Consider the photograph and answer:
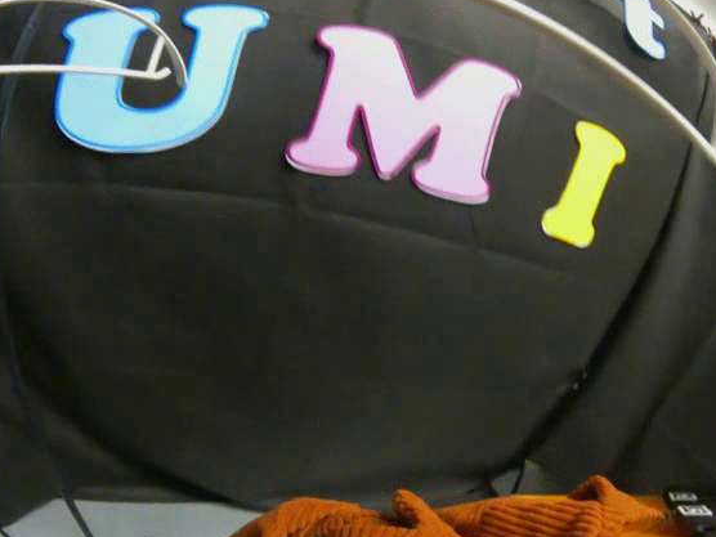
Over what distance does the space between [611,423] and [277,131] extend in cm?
113.6

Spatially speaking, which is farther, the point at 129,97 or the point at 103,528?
the point at 103,528

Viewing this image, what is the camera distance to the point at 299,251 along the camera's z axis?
710 mm

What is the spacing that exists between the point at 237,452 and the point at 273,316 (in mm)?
423

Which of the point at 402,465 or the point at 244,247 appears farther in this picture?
the point at 402,465

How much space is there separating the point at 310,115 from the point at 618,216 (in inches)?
27.59

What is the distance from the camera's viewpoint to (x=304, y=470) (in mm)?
915

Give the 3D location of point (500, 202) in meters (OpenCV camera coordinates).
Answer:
(0.268, -0.151, 0.749)

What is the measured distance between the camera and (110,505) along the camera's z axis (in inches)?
33.57

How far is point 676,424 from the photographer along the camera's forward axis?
2.482 feet

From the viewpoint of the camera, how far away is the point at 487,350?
874mm

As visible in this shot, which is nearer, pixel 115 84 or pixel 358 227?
pixel 115 84

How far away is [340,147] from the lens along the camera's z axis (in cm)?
65.9

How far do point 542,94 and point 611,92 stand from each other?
0.20 m

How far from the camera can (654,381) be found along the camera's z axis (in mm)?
838

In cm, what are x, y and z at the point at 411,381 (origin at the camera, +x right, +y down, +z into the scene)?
(12.0, 27.9, 86.7)

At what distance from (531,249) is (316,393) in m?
0.57

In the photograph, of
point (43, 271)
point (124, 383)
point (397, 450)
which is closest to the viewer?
point (43, 271)

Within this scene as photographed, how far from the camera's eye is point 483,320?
2.754 ft

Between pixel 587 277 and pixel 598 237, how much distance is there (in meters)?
0.11

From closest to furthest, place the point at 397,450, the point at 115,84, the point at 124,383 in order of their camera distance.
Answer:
1. the point at 115,84
2. the point at 124,383
3. the point at 397,450

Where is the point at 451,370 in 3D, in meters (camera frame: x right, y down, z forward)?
(0.211, 0.251, 0.875)

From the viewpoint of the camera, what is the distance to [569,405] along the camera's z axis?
102.8 cm
